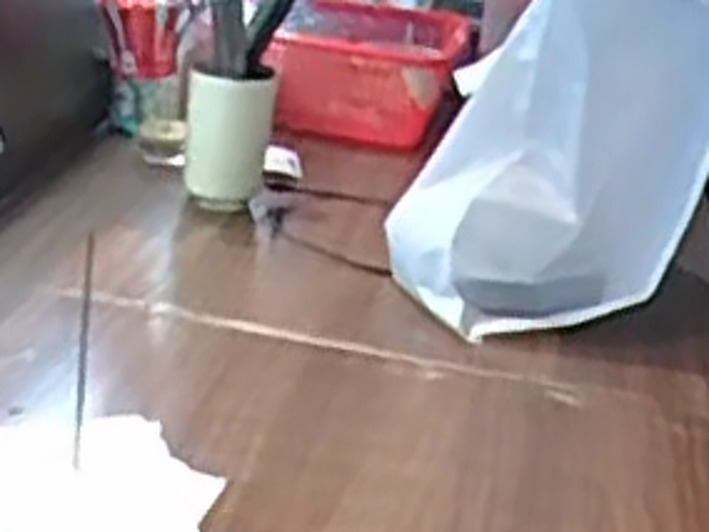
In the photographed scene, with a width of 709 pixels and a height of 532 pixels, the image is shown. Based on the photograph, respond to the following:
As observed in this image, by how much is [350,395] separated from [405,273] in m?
0.152

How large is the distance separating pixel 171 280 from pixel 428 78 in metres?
0.507

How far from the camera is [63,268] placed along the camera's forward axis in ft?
3.813

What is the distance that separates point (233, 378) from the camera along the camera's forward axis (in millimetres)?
1022

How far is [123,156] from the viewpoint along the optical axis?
4.728 ft

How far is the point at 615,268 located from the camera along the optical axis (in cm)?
114.6

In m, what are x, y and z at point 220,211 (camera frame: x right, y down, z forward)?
(-0.116, -0.048, 1.323)

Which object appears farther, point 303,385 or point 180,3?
point 180,3

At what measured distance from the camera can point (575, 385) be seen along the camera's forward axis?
1067mm

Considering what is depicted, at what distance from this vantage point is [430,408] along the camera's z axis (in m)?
1.033

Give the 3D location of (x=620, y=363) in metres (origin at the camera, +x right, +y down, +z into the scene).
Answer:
(0.187, 0.069, 1.115)

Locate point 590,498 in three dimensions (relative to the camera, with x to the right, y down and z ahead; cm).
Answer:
(13.8, 13.7, 92.7)

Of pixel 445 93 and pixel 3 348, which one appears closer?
pixel 3 348

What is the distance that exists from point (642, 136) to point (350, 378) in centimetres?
29.6

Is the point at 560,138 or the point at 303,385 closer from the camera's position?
the point at 303,385

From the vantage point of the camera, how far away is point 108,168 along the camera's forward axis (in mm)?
1412

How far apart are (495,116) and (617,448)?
287mm

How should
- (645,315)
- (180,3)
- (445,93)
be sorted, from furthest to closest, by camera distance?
(445,93) > (180,3) > (645,315)

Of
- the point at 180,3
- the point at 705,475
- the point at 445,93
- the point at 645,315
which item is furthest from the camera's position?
the point at 445,93

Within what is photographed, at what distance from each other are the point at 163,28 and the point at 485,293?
1.223 feet

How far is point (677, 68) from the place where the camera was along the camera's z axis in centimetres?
115.7

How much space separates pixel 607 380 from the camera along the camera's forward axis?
42.69 inches

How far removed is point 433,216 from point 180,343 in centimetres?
22.7
